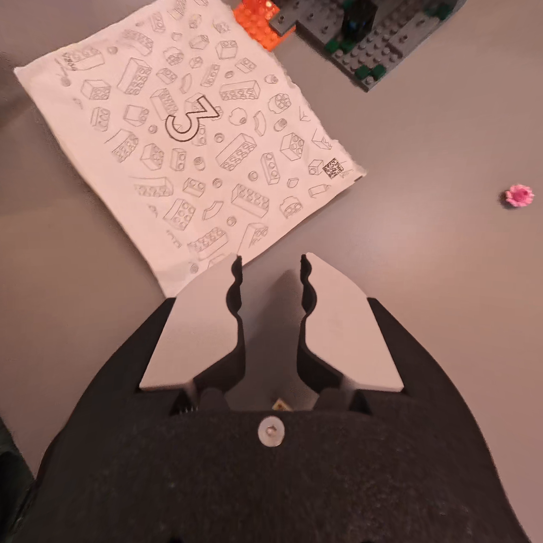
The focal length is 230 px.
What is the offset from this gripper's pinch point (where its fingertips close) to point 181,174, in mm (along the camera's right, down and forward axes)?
(-69, -65, 30)

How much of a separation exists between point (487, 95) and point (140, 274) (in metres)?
0.289

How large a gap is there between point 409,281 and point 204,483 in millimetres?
163

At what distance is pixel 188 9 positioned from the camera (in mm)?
195

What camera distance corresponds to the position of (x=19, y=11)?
0.698ft

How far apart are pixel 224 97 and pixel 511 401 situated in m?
0.291

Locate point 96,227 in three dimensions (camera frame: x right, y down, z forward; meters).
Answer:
(-0.144, -0.036, 0.187)

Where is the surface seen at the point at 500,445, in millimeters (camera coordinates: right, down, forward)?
(145, 110, 145)

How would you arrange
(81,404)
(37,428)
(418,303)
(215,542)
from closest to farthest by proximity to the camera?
(215,542) → (81,404) → (418,303) → (37,428)

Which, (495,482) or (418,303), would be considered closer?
(495,482)

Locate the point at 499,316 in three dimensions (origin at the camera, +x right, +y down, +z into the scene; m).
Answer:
(0.151, 0.030, 0.151)

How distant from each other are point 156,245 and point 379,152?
6.98 inches

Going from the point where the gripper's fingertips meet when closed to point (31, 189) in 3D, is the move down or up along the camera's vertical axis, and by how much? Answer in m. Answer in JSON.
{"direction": "up", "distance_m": 0.062}

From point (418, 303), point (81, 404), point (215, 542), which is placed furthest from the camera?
point (418, 303)

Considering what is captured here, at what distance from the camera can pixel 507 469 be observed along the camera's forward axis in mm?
143

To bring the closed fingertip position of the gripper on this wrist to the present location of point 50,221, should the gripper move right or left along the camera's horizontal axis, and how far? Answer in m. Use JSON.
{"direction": "left", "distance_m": 0.186}

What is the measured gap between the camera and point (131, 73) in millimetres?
180

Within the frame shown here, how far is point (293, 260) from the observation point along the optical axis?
168mm

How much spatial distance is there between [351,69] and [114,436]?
24.5cm

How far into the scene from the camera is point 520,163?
15.8 centimetres

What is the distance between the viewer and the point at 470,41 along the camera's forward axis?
16.8 centimetres

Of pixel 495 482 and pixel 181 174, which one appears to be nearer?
pixel 495 482

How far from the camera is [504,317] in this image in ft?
0.494

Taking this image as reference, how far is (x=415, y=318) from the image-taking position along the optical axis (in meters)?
0.156

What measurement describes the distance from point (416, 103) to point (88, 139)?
0.238 m

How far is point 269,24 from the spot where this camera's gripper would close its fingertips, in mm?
191

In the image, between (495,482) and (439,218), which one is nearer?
(495,482)
